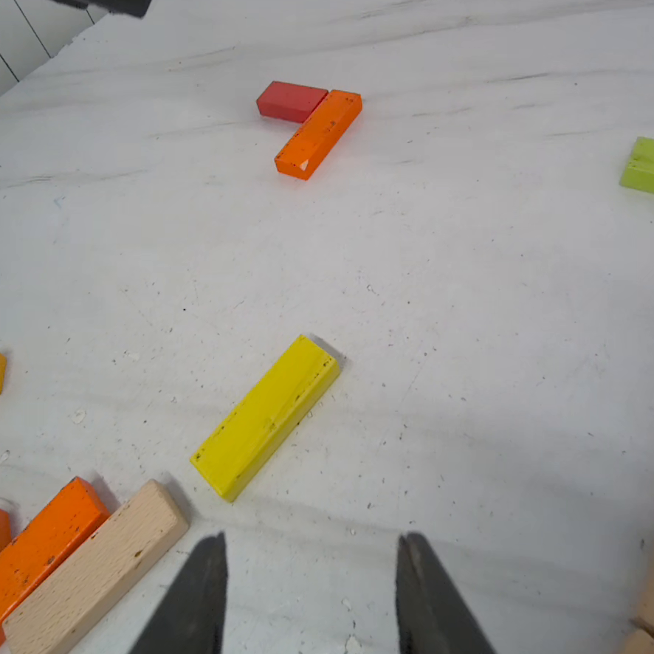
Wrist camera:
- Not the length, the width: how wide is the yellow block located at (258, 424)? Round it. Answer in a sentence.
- From the image, the width of the yellow block located at (258, 424) is estimated at 3 cm.
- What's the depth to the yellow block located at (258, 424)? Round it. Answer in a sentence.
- Relative to the camera, the yellow block located at (258, 424) sits at a depth of 27 cm.
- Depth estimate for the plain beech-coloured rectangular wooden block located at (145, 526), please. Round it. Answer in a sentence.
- In this image, the depth of the plain beech-coloured rectangular wooden block located at (145, 526) is roughly 25 cm.
